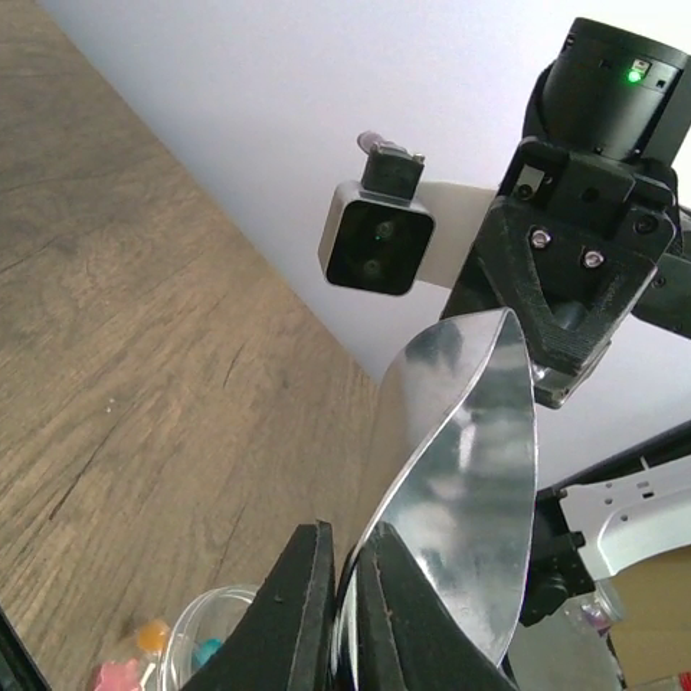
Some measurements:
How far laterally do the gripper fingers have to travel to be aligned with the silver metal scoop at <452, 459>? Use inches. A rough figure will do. Right 1 inch.
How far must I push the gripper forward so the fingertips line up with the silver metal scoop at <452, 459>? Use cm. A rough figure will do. 4 centimetres.
